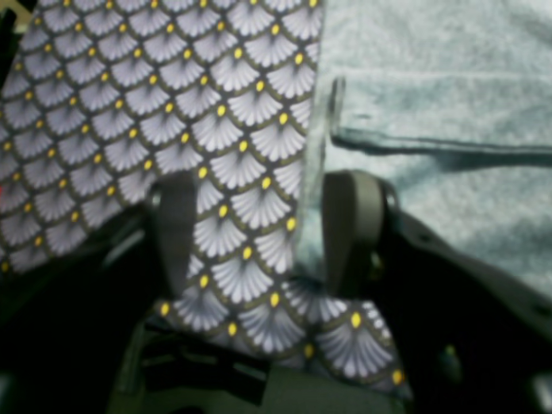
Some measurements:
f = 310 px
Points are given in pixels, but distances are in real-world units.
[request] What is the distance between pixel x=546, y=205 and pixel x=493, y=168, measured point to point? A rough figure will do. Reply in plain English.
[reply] Close to 26 millimeters.
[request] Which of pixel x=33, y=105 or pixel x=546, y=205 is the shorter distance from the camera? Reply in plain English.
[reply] I'd say pixel x=546, y=205.
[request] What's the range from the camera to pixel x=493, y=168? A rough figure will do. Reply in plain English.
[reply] The depth is 144 millimeters.
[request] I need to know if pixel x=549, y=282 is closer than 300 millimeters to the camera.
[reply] Yes.
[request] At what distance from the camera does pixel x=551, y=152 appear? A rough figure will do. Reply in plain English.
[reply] It's 142 millimeters away.
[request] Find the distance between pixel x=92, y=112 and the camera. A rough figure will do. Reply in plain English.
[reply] The camera is 208 millimeters from pixel x=92, y=112.
